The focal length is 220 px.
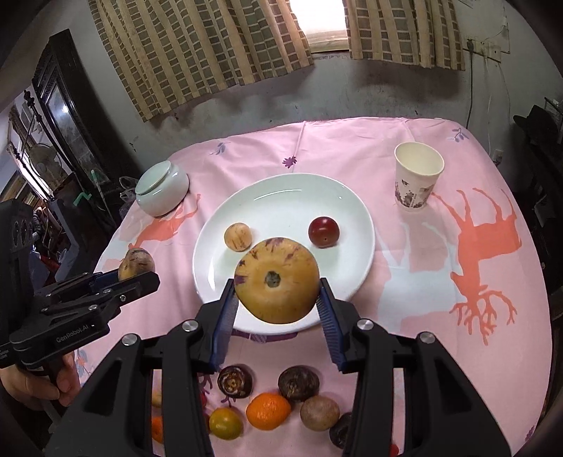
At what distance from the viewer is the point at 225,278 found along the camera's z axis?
303 mm

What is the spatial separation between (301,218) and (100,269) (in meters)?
0.51

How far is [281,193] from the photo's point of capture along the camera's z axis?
1.200 ft

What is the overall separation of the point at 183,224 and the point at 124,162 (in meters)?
1.29

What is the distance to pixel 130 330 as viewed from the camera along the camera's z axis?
0.29 metres

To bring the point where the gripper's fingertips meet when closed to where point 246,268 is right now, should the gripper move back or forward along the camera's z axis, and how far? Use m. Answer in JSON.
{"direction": "back", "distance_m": 0.019}

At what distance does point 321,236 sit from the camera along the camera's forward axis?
10.70 inches

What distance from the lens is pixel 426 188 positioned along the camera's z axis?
235mm

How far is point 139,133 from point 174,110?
36.5 cm

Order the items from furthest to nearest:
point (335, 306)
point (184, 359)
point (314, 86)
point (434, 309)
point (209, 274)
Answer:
point (314, 86) > point (209, 274) > point (434, 309) > point (335, 306) > point (184, 359)

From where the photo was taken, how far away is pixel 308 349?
8.66 inches

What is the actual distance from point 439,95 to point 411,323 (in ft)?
3.29

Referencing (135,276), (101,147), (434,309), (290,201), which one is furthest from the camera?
(101,147)

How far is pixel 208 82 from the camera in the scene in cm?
72.6

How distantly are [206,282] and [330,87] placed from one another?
907 mm

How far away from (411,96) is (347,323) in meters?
1.04

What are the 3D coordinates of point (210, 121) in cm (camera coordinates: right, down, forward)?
(-36.0, -57.4, 100.3)

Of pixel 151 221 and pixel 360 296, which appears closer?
pixel 360 296

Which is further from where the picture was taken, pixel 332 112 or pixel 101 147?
pixel 101 147

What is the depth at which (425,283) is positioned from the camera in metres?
0.21

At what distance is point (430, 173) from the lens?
0.24m

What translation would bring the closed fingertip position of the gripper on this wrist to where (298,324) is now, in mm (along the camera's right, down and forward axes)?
(19, 63, 82)

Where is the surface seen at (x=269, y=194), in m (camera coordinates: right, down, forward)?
(-0.016, -0.062, 0.370)

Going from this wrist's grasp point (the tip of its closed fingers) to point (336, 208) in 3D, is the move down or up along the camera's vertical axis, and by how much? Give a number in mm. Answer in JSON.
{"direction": "up", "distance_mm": 68}

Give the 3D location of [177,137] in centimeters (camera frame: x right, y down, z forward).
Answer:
(-60.5, -54.8, 110.0)

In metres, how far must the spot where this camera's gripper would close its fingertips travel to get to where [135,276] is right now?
0.12

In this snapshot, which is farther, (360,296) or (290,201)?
(290,201)
